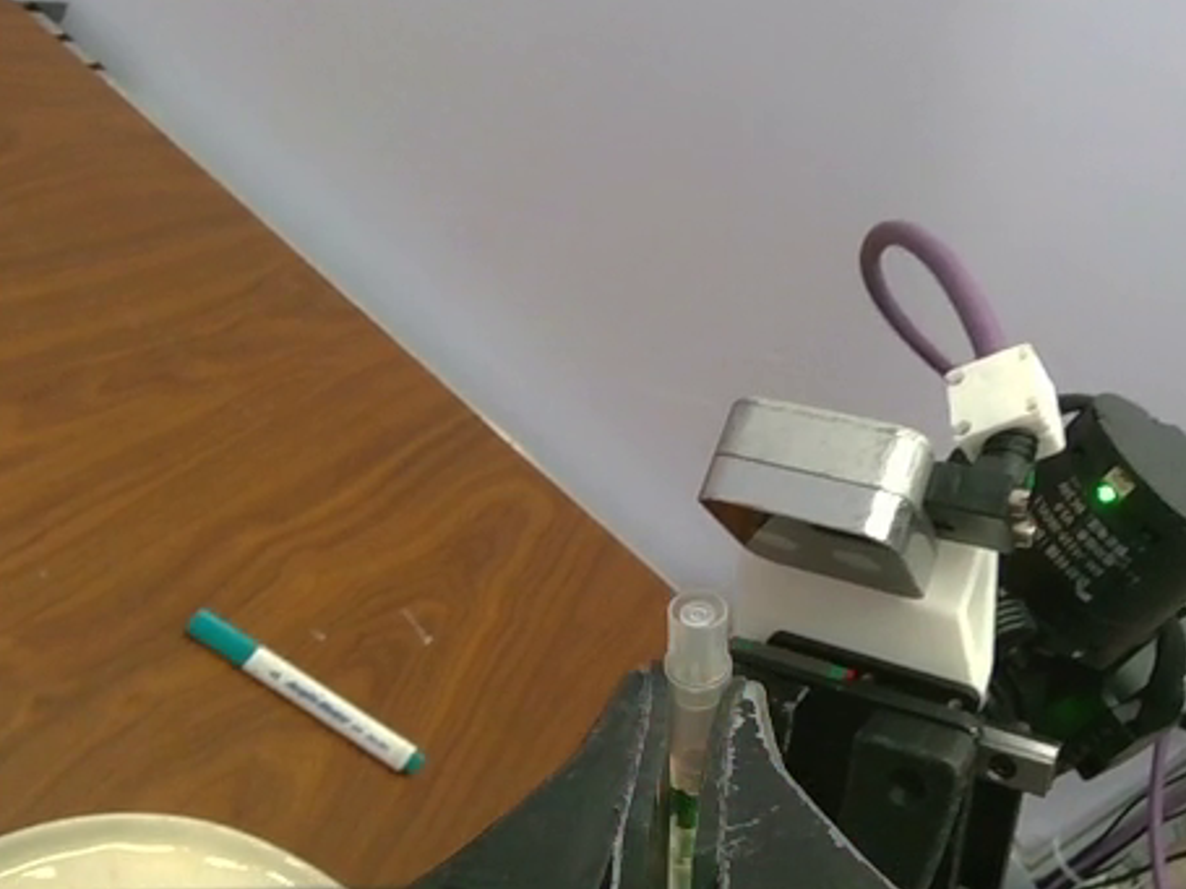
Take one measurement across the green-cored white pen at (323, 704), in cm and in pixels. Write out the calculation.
Actual span ≈ 12.2 cm
Opposite edges: (192, 618), (418, 767)
Span in pixels = √((418 - 192)² + (767 - 618)²) = 271 px
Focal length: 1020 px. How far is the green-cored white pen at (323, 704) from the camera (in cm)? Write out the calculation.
Distance = focal length · actual span / span in pixels = 1020 · 12.2 / 271 = 45.9 cm
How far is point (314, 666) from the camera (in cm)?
49.3
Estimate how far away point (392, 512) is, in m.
0.611
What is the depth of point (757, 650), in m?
0.222
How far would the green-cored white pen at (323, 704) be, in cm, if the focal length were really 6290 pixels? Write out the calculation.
Distance = focal length · actual span / span in pixels = 6290 · 12.2 / 271 = 283.2 cm
